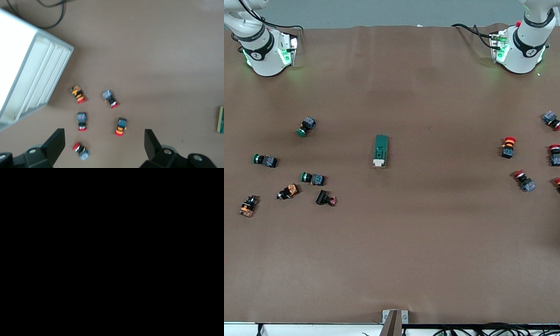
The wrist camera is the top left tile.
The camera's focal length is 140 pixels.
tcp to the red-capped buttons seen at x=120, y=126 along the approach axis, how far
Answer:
Around 41.2 cm
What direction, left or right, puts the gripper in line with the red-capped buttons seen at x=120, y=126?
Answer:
Right
